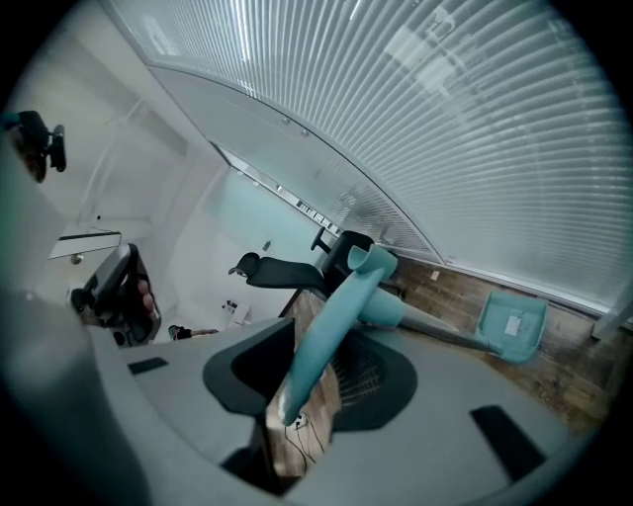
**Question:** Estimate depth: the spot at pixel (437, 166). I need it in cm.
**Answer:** 34.0 centimetres

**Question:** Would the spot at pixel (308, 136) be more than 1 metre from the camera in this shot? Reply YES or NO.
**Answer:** NO

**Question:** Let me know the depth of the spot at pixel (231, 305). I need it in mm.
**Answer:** 2436 millimetres

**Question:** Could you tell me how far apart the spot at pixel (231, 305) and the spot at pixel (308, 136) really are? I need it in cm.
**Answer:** 286.5 centimetres

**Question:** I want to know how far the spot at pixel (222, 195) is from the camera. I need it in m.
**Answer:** 2.229 metres

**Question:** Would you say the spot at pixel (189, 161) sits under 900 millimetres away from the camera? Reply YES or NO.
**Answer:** NO

